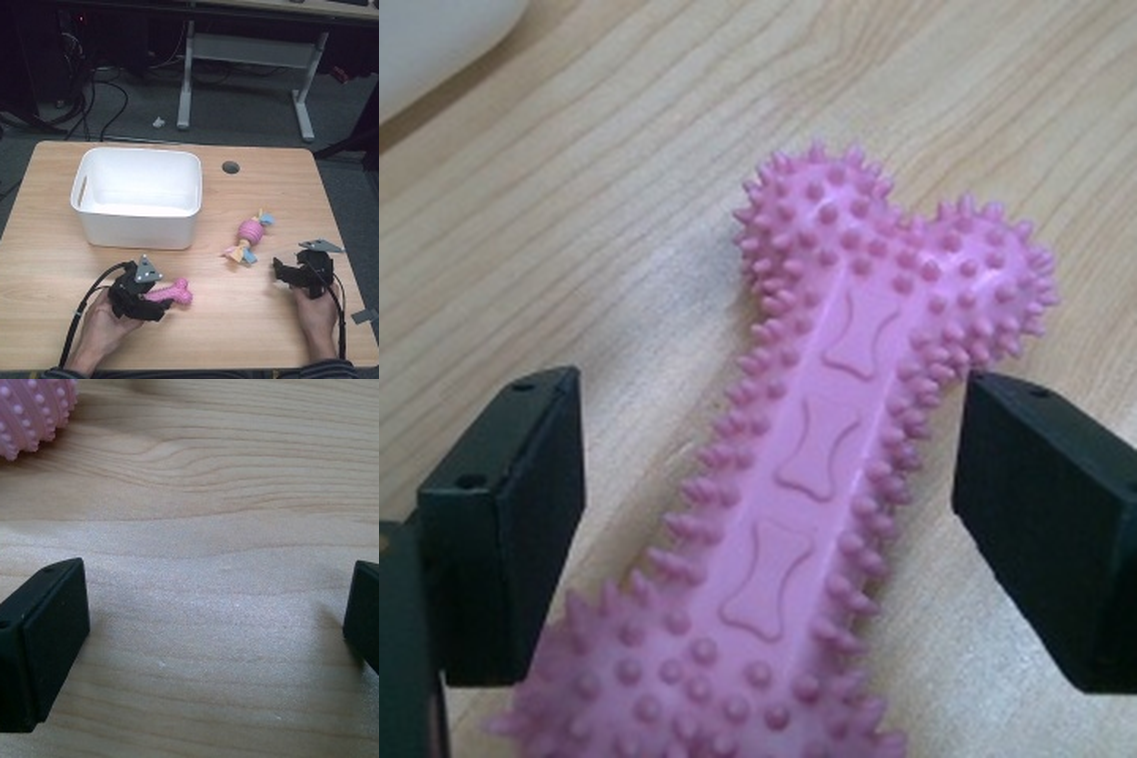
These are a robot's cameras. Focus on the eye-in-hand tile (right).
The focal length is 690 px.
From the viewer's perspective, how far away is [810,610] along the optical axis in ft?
0.289

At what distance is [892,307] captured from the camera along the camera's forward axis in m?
0.114

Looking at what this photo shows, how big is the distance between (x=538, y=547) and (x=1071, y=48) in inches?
7.09

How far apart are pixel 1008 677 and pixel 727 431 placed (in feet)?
0.227

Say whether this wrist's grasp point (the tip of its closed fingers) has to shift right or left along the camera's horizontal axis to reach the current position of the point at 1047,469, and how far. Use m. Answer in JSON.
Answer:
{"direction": "right", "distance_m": 0.031}

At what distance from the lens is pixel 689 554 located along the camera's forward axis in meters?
0.087

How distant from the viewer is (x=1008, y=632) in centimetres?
12.1

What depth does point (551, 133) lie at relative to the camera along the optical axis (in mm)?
152

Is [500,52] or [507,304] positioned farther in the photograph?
[500,52]

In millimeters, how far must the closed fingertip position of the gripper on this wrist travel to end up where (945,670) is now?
52

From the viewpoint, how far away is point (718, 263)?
0.472 feet

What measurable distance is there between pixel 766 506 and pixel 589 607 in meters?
0.029

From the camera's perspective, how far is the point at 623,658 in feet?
0.246

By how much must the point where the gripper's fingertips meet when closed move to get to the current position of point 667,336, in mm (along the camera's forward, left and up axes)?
(23, 19, 15)

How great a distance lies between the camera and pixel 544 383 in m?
0.089

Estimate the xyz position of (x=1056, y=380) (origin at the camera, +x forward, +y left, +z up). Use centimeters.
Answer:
(14.2, -5.9, 0.0)

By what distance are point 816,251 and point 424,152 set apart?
9.4cm

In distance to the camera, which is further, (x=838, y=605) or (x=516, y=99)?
(x=516, y=99)

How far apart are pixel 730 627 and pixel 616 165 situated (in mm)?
104

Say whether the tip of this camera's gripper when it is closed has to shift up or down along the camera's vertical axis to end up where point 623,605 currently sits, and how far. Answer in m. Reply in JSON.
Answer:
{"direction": "down", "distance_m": 0.020}

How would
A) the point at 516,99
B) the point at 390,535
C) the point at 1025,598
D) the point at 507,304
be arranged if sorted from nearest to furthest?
the point at 390,535
the point at 1025,598
the point at 507,304
the point at 516,99

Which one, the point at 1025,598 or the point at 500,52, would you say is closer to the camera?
the point at 1025,598

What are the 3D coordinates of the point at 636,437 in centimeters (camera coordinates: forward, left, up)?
(12.7, 2.3, -1.1)

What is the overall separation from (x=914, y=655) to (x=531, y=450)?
7.7 cm

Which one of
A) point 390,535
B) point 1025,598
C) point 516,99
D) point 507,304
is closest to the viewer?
point 390,535

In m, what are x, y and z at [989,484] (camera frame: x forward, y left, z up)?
(0.091, -0.030, -0.014)

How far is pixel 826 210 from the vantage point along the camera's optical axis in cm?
11.8
